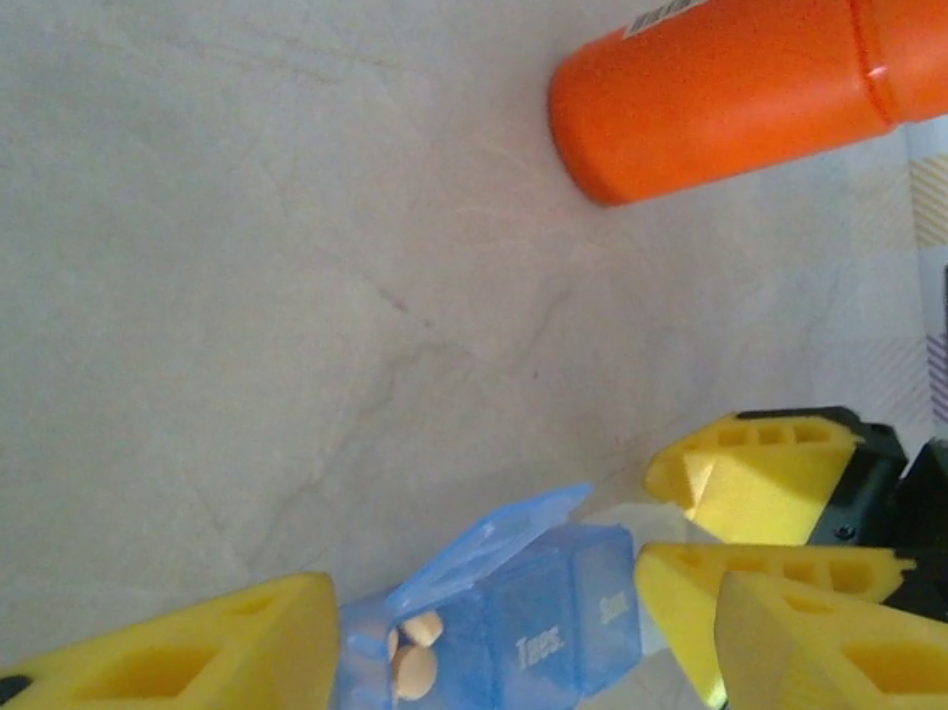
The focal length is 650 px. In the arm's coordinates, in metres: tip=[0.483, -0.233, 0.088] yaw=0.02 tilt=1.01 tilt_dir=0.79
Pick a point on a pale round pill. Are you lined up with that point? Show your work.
Pale round pill: pixel (415, 666)
Spot straight below the gripper: (298, 570)
Gap right in the image ≈ 0.019 m
Gap up in the image ≈ -0.020 m
Image right, in the arm's axes = (cos(yaw), sin(yaw)) = (cos(0.02), sin(0.02)) = (1.000, 0.020)
Image up, in the arm's axes = (-sin(yaw), cos(yaw)) = (-0.020, 1.000)
Move = gap right · image right + gap up · image up = 0.019 · (1.000, 0.020) + (-0.020) · (-0.020, 1.000) = (0.019, -0.020) m
Goal = tip + move = (0.483, -0.233) + (0.019, -0.020) = (0.502, -0.253) m
Length of the move = √(0.019² + (-0.020)²) = 0.028 m
Lined up (within 0.02 m)? 0.028 ≥ 0.02, so no
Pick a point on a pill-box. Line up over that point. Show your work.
Pill-box: pixel (528, 591)
Spot straight below the gripper: (298, 570)
Gap right in the image ≈ 0.045 m
Gap up in the image ≈ -0.008 m
Image right, in the arm's axes = (cos(yaw), sin(yaw)) = (cos(0.02), sin(0.02)) = (1.000, 0.020)
Image up, in the arm's axes = (-sin(yaw), cos(yaw)) = (-0.020, 1.000)
Move = gap right · image right + gap up · image up = 0.045 · (1.000, 0.020) + (-0.008) · (-0.020, 1.000) = (0.045, -0.007) m
Goal = tip + move = (0.483, -0.233) + (0.045, -0.007) = (0.528, -0.240) m
Length of the move = √(0.045² + (-0.007)²) = 0.046 m
Lined up already (within 0.02 m)? 0.046 ≥ 0.02, so no
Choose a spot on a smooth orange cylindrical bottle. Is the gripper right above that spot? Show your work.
Smooth orange cylindrical bottle: pixel (802, 60)
Spot straight below the gripper: (298, 570)
Gap right in the image ≈ 0.075 m
Gap up in the image ≈ 0.115 m
Image right, in the arm's axes = (cos(yaw), sin(yaw)) = (cos(0.02), sin(0.02)) = (1.000, 0.020)
Image up, in the arm's axes = (-sin(yaw), cos(yaw)) = (-0.020, 1.000)
Move = gap right · image right + gap up · image up = 0.075 · (1.000, 0.020) + 0.115 · (-0.020, 1.000) = (0.073, 0.117) m
Goal = tip + move = (0.483, -0.233) + (0.073, 0.117) = (0.556, -0.116) m
Length of the move = √(0.073² + 0.117²) = 0.138 m
Lined up (within 0.02 m)? 0.138 ≥ 0.02, so no
